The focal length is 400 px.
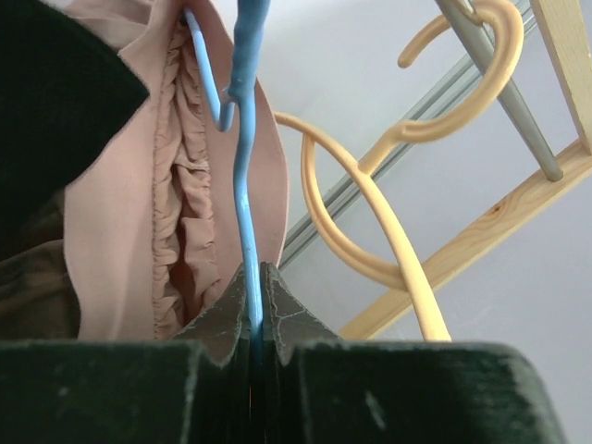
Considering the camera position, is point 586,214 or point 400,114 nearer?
point 586,214

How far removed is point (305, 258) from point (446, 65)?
345mm

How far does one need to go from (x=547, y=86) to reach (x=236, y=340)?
0.60 metres

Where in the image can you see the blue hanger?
(243, 185)

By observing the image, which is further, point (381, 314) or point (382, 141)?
point (381, 314)

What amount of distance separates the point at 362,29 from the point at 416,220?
0.871 ft

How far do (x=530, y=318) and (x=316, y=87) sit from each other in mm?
357

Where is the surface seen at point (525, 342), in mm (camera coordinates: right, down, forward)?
(252, 133, 461)

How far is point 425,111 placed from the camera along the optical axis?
57.9 centimetres

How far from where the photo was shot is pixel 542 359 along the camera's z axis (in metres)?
0.45

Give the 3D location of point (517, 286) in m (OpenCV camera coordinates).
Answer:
(0.252, 0.074, 0.478)

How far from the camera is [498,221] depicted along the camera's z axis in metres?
0.34

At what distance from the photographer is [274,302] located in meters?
0.10

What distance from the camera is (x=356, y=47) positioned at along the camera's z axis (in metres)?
0.47

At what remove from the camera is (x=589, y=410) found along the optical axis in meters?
0.42

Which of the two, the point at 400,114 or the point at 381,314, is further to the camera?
the point at 400,114

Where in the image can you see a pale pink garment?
(112, 213)

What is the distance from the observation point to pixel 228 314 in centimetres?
9.1

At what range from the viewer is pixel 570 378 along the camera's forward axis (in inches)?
17.01
